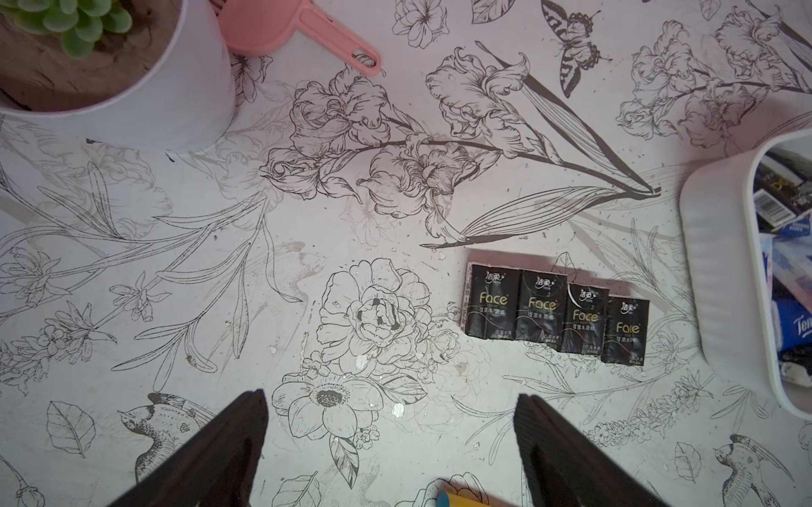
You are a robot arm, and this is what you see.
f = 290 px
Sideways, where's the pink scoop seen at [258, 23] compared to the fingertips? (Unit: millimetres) 117 millimeters to the left.
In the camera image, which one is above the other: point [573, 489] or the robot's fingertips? The robot's fingertips.
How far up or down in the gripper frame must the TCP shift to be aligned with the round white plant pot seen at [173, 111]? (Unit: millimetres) 80 millimeters up.
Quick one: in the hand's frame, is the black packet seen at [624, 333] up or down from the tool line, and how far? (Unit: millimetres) 104 millimeters down.
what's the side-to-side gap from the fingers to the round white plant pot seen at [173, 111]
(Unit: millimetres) 131 millimeters to the left.
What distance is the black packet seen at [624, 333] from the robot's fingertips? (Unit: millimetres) Around 286 millimeters.
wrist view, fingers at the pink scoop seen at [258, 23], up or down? Up.
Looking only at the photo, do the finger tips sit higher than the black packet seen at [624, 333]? Nope.
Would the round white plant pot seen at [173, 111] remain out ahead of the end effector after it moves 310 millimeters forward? Nope.
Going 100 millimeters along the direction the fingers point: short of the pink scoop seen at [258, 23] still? Yep.
